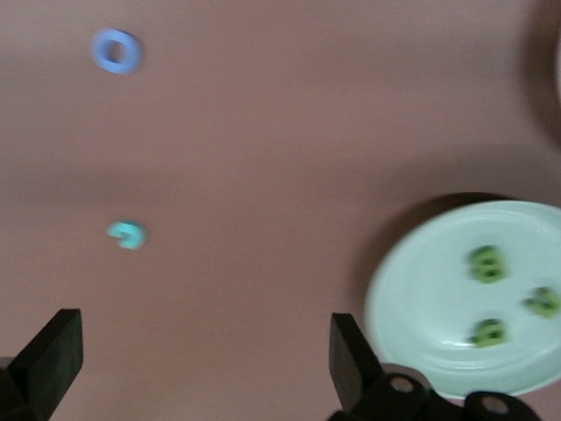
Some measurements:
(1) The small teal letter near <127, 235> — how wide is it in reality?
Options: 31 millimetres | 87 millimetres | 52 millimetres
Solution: 31 millimetres
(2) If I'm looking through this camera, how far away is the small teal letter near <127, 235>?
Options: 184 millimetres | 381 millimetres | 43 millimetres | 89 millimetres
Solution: 381 millimetres
